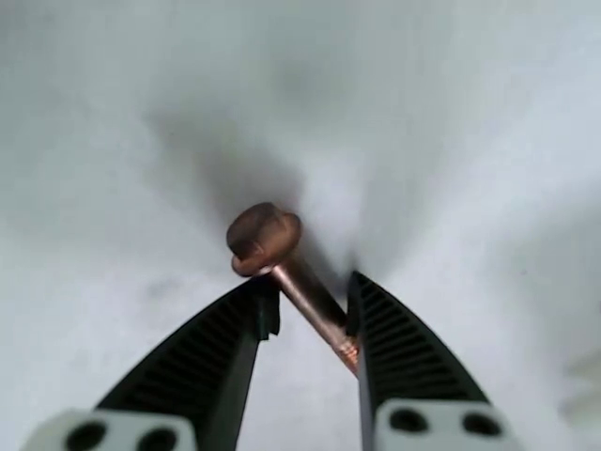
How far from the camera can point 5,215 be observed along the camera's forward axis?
131mm

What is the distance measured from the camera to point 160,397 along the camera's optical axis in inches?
3.38

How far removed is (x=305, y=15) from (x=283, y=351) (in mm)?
111

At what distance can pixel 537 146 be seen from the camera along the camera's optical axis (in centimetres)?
11.3

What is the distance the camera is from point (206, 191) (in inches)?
4.84

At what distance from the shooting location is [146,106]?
0.367ft

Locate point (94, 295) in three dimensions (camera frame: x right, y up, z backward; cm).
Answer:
(-7.1, -2.4, -14.6)

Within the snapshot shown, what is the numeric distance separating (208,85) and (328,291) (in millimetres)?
71

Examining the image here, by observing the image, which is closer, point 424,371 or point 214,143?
point 424,371

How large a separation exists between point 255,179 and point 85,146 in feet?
0.16

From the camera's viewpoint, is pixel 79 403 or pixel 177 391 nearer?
pixel 177 391

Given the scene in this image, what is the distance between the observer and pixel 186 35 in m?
0.10

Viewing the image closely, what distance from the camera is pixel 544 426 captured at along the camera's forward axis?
6.44 inches

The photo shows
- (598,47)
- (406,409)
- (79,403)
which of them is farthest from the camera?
(79,403)

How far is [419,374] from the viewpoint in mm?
90

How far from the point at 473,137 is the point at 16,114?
0.403 ft

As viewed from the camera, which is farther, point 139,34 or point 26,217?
point 26,217

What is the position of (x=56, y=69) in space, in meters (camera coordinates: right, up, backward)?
(-0.062, 0.040, -0.109)

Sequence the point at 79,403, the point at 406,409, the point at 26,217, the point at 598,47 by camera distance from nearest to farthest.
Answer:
the point at 406,409 → the point at 598,47 → the point at 26,217 → the point at 79,403

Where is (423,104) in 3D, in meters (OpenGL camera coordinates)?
(0.031, 0.031, -0.108)

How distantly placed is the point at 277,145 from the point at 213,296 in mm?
58

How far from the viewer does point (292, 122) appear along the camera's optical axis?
0.11 m

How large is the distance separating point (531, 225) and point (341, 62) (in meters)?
0.07
